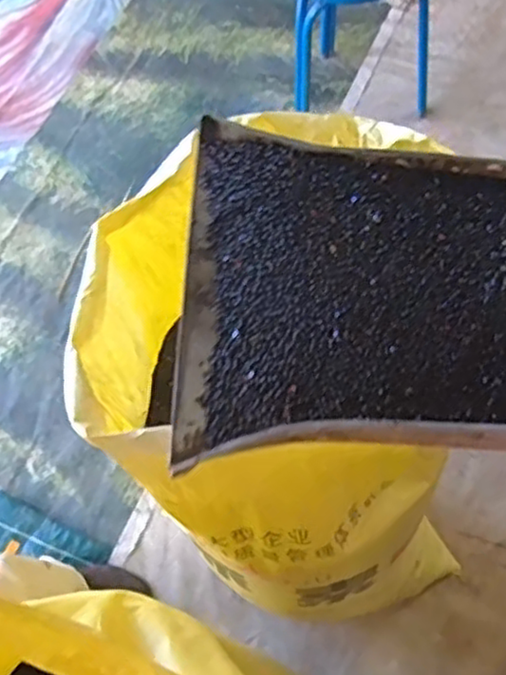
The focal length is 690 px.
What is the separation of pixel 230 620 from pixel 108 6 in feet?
6.432

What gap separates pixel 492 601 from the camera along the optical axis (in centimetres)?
127.0

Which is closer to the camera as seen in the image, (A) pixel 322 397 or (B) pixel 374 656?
(A) pixel 322 397

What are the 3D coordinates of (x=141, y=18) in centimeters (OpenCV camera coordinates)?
(-35.6, -102.8, 224.5)

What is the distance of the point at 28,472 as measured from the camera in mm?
1479

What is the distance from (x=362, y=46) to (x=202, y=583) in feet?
5.321

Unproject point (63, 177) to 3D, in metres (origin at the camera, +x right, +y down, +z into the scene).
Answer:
(-0.520, -0.440, 1.916)

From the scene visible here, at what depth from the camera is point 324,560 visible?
67.1 cm

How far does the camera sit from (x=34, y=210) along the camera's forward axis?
187.1 cm

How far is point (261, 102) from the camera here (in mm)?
2000

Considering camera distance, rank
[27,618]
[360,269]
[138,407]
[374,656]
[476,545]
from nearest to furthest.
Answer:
[360,269], [27,618], [138,407], [374,656], [476,545]

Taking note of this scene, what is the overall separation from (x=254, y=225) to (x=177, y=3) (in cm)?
207.5

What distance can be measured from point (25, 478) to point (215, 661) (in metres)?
0.999

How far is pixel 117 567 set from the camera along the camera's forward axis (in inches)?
52.74

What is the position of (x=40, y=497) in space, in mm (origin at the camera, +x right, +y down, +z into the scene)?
(-435, 329, 1426)

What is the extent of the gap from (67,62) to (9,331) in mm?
968

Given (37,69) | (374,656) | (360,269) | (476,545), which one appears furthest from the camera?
(37,69)

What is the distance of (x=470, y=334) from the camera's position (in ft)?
1.396

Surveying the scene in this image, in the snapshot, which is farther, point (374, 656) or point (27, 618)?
point (374, 656)

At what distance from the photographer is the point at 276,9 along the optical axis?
7.169 feet

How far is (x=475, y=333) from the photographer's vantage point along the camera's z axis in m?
0.426

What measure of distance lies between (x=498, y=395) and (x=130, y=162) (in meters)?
1.666

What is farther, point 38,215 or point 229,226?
point 38,215
